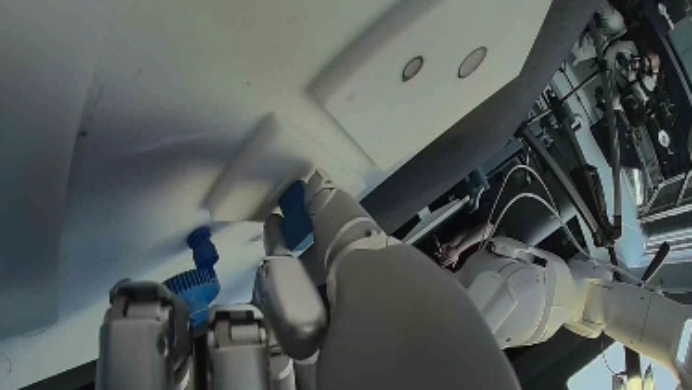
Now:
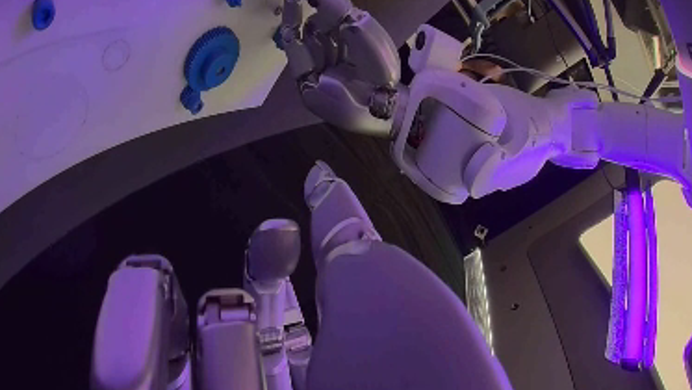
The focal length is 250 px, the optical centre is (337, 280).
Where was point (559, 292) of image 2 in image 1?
out of view
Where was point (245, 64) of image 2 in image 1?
[229, 285]
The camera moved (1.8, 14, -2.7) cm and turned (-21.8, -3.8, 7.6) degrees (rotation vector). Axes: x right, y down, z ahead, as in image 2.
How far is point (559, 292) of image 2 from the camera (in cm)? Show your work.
Match in image 1: out of view, so can't triangulate
Depth ≈ 146.3 cm
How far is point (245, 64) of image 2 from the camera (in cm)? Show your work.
Match in image 1: (229, 285)
Lens distortion: too large to triangulate
Depth ≈ 24.7 cm
